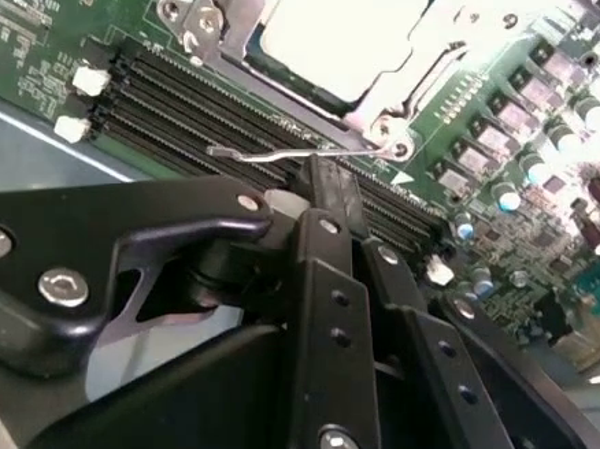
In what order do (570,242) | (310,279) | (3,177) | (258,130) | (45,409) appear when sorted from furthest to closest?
(570,242)
(258,130)
(3,177)
(310,279)
(45,409)

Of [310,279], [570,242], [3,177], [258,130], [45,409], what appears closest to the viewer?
[45,409]

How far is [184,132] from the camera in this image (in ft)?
0.656

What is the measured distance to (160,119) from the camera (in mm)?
197

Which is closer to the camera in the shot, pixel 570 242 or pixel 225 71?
pixel 225 71

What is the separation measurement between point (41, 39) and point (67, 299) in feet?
0.485

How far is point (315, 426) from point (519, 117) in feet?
0.509

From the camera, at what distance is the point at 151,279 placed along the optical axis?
9.9 cm

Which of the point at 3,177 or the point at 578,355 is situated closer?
the point at 3,177

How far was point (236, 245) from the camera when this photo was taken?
0.107m

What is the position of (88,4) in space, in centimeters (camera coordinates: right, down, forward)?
(-7.0, -7.3, 17.6)

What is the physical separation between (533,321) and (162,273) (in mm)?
199

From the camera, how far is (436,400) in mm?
80

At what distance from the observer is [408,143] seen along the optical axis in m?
0.200

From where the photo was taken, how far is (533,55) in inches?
7.15

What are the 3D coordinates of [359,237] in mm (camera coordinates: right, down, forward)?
(14, 3, 127)

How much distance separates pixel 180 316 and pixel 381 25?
4.48 inches

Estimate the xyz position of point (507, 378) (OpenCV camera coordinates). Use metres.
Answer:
(0.039, 0.029, 0.102)

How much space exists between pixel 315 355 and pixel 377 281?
3.9 centimetres

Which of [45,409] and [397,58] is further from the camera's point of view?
[397,58]

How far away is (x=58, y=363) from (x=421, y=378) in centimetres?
5.3

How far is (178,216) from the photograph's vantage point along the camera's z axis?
0.318 feet

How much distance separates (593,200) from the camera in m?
0.214
